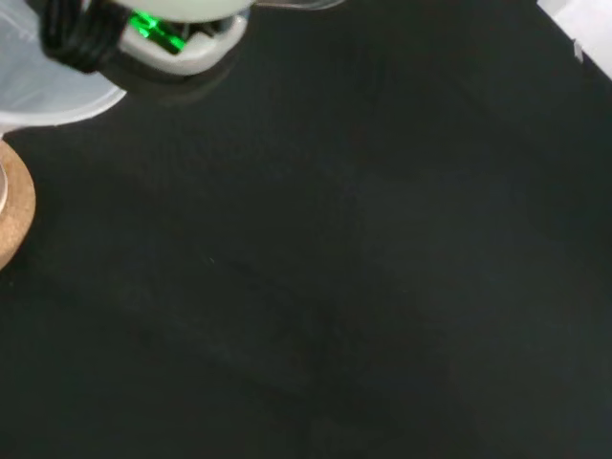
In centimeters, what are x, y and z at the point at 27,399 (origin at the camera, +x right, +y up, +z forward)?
(-13.7, -8.2, 28.7)

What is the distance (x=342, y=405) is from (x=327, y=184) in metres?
0.17

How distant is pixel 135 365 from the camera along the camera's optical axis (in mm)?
324

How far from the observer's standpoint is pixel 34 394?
290mm

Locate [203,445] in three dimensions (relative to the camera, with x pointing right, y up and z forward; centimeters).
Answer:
(-5.9, -12.0, 32.9)

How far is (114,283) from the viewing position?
0.33 m

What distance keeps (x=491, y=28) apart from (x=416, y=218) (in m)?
0.38

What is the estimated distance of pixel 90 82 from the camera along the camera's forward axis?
205 mm

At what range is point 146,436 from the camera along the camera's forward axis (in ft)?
1.03

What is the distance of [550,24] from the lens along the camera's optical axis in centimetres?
89.6

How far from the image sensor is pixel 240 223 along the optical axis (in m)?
0.40

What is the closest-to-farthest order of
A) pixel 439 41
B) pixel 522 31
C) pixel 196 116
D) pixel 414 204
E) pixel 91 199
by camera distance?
pixel 91 199 → pixel 196 116 → pixel 414 204 → pixel 439 41 → pixel 522 31

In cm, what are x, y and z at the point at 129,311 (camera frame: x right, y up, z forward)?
(-10.2, -4.6, 33.3)

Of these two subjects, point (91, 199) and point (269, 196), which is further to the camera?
point (269, 196)

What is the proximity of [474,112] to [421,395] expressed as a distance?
0.35 m

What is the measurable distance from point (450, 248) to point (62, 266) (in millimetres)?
340

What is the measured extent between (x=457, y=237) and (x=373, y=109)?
14.4 cm

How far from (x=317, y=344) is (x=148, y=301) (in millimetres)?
123

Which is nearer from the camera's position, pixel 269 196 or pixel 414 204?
pixel 269 196

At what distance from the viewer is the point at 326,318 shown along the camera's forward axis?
41.6cm

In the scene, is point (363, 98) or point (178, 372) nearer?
point (178, 372)

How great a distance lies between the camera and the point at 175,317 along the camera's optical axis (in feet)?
1.14

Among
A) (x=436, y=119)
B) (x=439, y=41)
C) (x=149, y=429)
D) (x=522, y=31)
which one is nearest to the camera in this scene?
(x=149, y=429)
